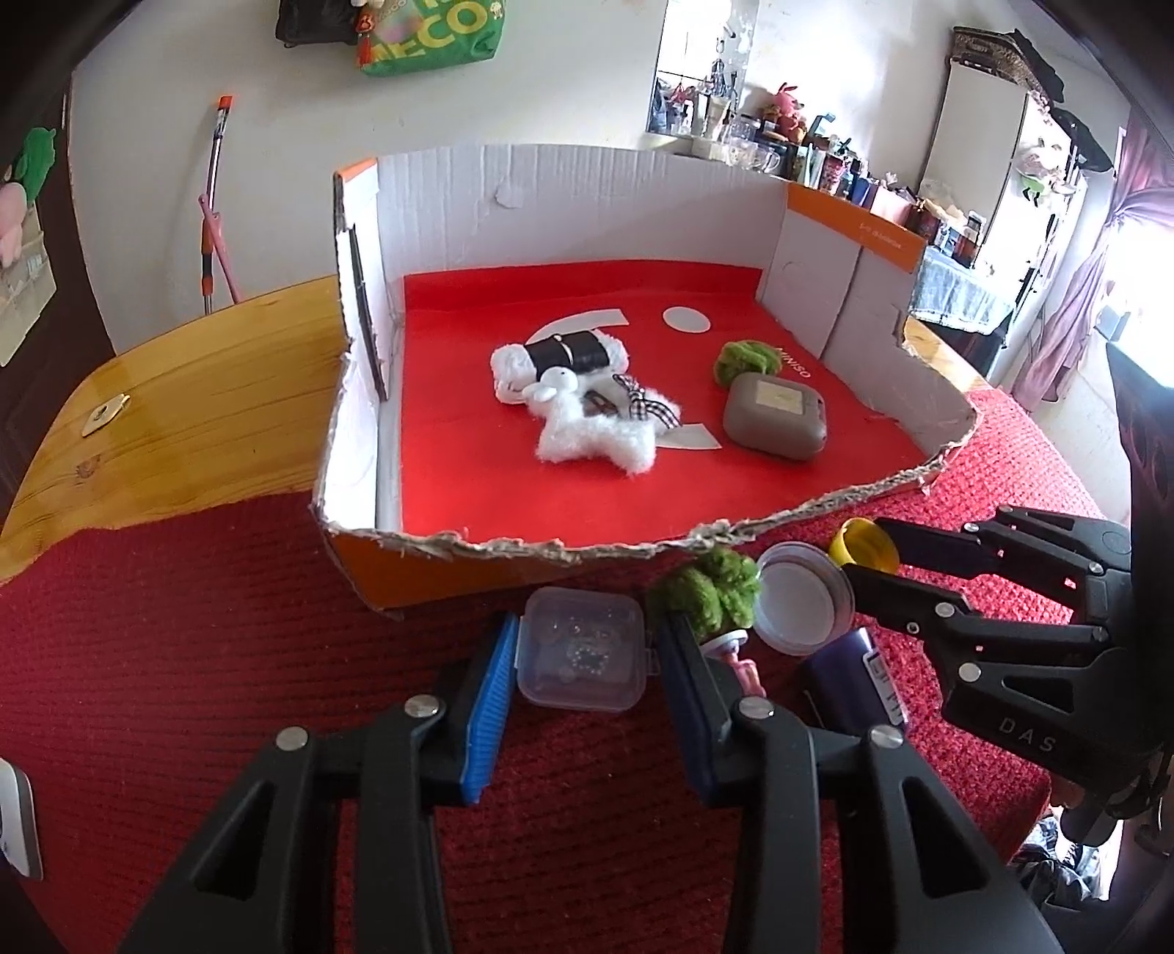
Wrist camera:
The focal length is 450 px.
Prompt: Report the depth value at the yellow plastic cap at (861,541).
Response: 16.1 cm.

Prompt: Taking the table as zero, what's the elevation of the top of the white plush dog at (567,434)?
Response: 2.4 cm.

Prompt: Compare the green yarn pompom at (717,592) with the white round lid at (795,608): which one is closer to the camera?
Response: The green yarn pompom.

